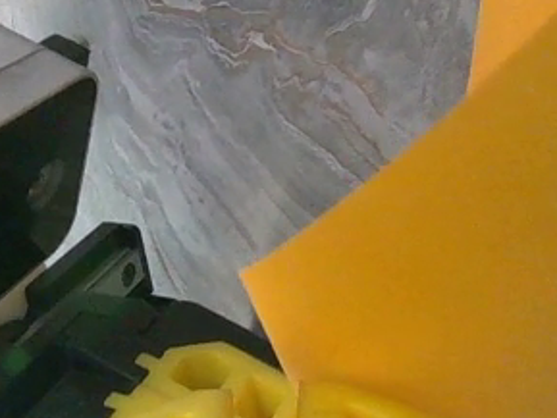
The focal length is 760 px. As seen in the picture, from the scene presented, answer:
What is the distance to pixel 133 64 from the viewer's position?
9.29 inches

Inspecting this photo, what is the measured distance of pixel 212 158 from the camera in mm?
204

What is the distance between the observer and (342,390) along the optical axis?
0.090 metres

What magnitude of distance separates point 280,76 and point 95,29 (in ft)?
0.366

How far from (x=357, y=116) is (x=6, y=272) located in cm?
7.4

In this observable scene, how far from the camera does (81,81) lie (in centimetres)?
12.3

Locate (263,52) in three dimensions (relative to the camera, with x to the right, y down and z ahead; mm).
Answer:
(-4, -38, 178)

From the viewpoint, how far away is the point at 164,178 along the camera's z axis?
0.229m

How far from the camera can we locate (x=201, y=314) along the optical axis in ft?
0.537

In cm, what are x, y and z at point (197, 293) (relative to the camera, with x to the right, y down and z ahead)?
(-2.4, 2.4, 22.2)

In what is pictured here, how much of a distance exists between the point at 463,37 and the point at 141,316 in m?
0.085

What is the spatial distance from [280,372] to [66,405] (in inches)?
1.65

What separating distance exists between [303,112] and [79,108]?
0.058 meters

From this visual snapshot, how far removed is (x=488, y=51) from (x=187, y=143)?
4.31 inches

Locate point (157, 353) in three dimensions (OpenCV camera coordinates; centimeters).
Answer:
(-2.4, 2.8, 15.3)

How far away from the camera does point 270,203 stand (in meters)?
0.184

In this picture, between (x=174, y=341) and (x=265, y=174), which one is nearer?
(x=174, y=341)

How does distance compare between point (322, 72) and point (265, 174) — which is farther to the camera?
point (265, 174)

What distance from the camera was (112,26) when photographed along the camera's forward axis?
246 millimetres

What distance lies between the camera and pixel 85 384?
14.8cm
